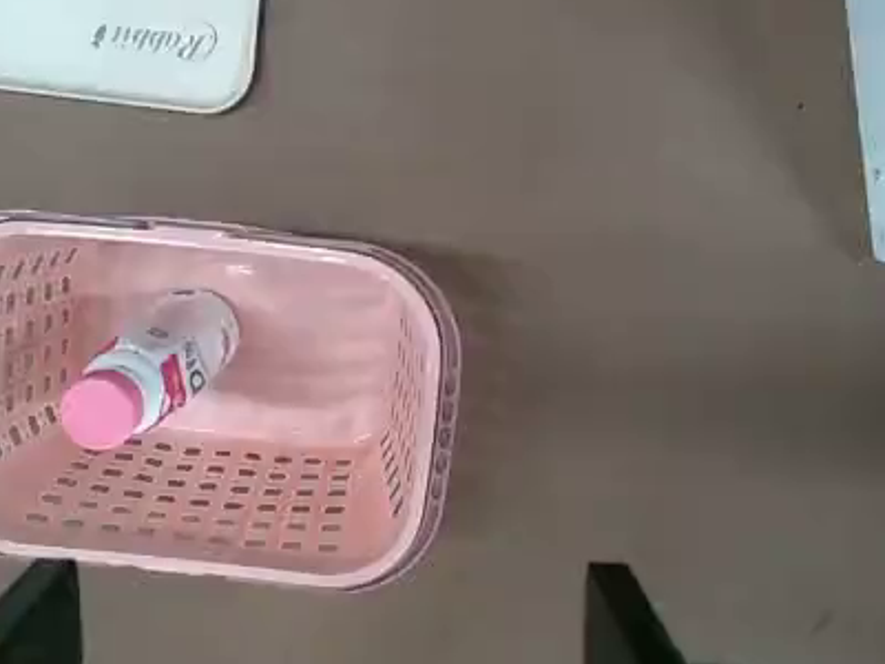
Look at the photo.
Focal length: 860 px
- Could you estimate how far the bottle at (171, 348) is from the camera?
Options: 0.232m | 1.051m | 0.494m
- 0.494m
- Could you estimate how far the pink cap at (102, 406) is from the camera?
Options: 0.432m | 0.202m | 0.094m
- 0.432m
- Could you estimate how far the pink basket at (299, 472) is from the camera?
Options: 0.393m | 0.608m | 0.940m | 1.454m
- 0.608m
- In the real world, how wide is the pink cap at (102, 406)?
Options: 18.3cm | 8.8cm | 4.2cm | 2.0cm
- 4.2cm
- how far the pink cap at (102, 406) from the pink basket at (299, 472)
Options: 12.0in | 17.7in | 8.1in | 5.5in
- 8.1in
